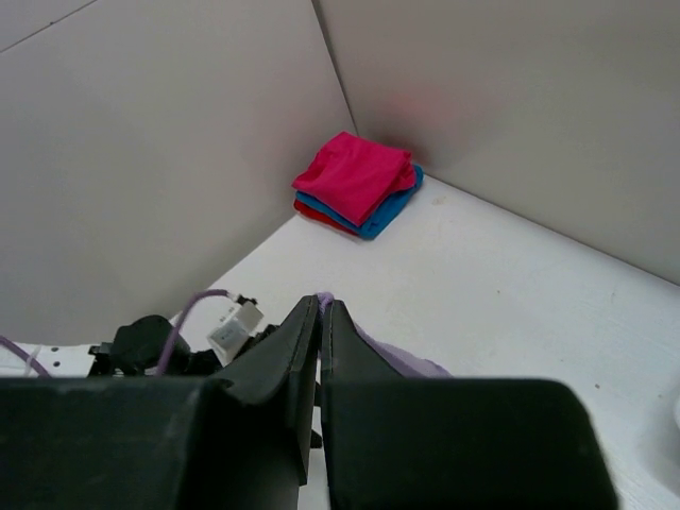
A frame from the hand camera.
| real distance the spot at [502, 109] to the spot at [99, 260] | 81 cm |
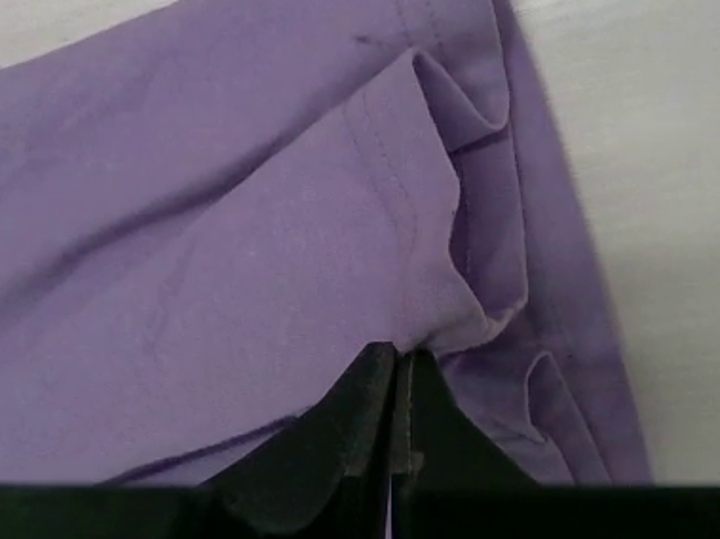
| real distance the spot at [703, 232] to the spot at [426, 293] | 7 cm |
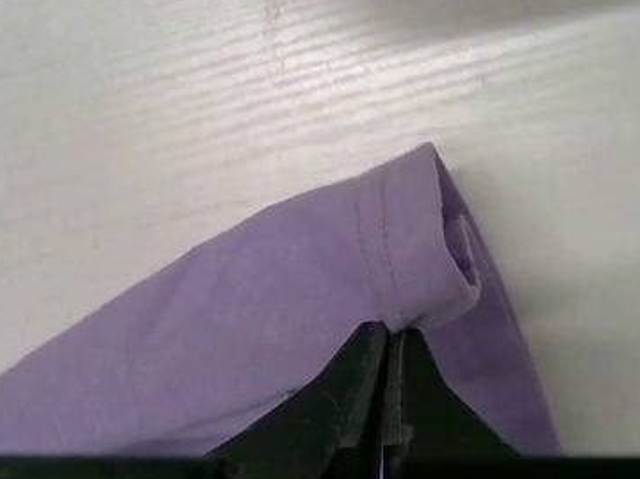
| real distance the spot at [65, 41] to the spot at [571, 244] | 18 cm |
